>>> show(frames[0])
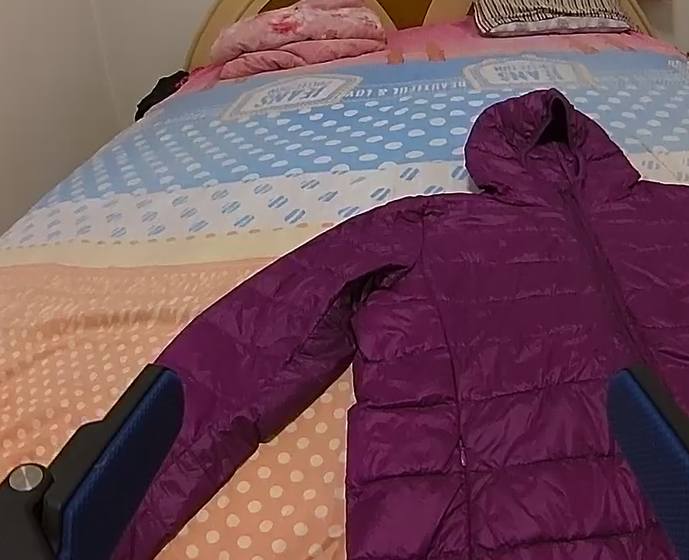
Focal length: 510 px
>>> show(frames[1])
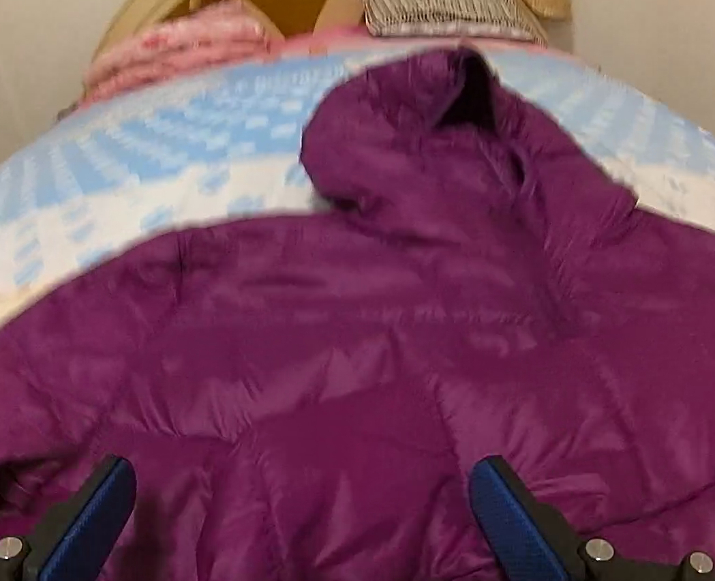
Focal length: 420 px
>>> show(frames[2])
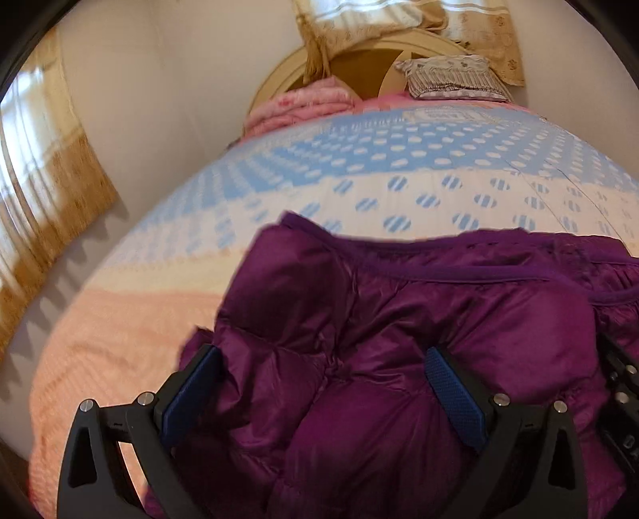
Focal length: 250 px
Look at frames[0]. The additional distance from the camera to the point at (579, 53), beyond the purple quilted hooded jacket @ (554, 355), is 82.0 cm.
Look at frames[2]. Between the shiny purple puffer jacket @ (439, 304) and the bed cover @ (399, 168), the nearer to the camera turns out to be the shiny purple puffer jacket.
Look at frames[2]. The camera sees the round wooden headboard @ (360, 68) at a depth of 107.5 cm.
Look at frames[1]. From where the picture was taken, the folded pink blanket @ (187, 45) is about 97.3 cm away.
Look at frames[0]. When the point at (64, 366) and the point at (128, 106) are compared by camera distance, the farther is the point at (128, 106).
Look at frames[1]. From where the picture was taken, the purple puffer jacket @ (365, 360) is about 16.0 cm away.
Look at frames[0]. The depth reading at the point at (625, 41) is 127.8 cm.
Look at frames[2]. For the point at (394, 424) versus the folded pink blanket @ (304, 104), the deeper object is the folded pink blanket @ (304, 104).
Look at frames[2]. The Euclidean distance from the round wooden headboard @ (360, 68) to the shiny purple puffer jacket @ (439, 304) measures 159.0 cm.
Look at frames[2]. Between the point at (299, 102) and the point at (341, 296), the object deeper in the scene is the point at (299, 102).
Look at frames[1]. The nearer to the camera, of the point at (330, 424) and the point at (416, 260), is the point at (330, 424).
